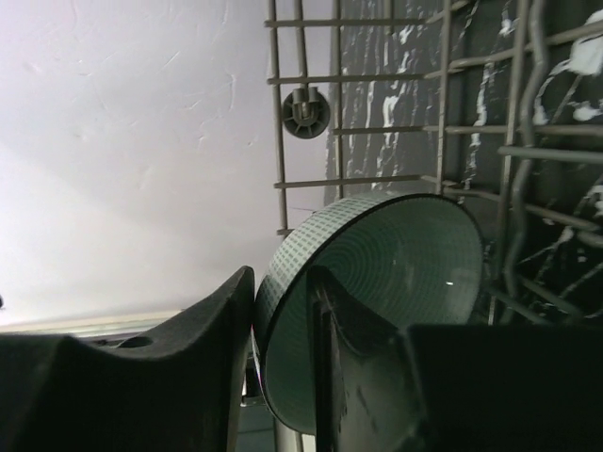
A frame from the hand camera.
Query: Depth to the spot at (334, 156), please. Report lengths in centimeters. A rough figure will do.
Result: 53 centimeters
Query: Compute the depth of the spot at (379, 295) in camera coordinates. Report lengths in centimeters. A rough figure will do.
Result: 18 centimeters
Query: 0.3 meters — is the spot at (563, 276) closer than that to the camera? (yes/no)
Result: yes
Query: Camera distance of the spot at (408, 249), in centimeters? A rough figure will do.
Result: 17 centimeters
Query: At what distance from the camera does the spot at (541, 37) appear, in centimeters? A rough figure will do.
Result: 13 centimeters
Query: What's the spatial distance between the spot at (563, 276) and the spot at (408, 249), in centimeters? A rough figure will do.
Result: 6 centimeters
